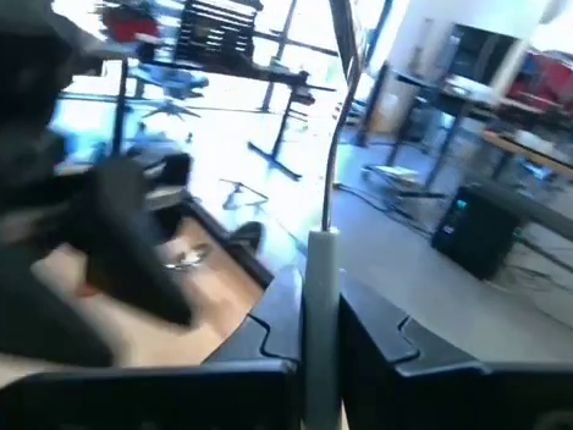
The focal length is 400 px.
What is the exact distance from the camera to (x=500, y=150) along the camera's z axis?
3.012 metres

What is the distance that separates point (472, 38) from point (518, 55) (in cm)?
36.3

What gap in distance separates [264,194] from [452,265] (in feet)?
4.632

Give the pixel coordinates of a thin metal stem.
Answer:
(340, 123)

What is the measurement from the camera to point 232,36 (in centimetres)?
220.1

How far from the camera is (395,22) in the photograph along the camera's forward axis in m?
4.967

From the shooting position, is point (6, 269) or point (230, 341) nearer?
point (230, 341)

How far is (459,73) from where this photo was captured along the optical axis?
3.113 meters

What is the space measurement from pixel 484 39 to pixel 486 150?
0.830m

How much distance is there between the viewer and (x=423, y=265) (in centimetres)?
262.5

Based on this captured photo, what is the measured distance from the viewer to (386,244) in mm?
2743

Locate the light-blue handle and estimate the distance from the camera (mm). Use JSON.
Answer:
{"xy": [318, 288], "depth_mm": 88}

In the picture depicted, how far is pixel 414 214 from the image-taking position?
3.353m

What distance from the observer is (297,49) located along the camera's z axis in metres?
4.433

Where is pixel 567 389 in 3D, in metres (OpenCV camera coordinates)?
(0.025, 0.016, 0.035)

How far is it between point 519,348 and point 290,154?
8.032ft

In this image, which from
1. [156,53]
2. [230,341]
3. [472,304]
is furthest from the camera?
[472,304]

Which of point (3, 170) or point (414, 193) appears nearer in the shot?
point (3, 170)

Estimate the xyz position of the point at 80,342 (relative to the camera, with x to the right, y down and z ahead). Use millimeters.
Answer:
(-53, 33, 101)
